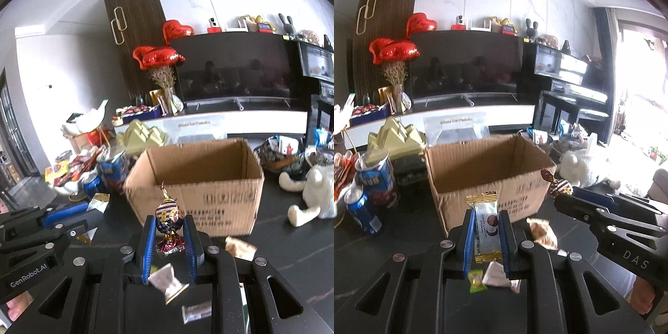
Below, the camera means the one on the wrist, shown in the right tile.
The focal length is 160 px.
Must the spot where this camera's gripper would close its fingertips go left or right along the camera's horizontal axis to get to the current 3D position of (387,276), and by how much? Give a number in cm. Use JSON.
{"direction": "left", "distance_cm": 3.8}

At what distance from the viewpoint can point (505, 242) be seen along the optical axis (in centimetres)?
8.4

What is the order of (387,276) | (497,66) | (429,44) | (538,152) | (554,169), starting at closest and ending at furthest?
(387,276) → (554,169) → (538,152) → (429,44) → (497,66)

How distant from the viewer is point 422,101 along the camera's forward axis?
52.84 inches

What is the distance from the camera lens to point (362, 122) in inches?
36.42

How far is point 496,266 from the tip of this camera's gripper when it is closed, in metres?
0.188

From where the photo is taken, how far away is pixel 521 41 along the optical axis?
4.304 ft

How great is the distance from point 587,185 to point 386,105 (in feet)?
4.979

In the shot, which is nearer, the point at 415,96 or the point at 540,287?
the point at 540,287

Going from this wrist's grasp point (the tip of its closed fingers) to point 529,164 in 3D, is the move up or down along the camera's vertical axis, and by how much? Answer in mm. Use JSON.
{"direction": "up", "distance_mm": 48}

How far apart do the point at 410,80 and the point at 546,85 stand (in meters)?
1.308

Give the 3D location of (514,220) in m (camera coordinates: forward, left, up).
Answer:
(0.351, -0.032, -0.124)

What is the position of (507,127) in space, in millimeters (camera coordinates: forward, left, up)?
(1571, -73, 405)

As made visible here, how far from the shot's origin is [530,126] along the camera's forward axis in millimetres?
1675

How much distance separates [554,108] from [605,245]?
2.151 metres

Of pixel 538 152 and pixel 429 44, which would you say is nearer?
pixel 538 152

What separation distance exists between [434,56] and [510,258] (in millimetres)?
1634

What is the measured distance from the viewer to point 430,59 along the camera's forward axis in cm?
112.5

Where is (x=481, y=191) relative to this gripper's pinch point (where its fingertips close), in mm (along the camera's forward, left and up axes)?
(105, 17, 4)

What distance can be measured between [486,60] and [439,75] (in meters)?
0.497

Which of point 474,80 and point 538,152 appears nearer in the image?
point 538,152

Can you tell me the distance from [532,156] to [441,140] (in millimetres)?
278

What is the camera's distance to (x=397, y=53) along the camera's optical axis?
2.557 feet

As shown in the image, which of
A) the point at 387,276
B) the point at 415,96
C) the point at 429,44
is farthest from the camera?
the point at 415,96

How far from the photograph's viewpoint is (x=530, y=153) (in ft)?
1.216

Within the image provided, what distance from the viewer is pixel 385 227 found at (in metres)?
0.282

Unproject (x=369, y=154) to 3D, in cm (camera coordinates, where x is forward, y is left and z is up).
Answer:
(32.9, 36.3, 4.0)
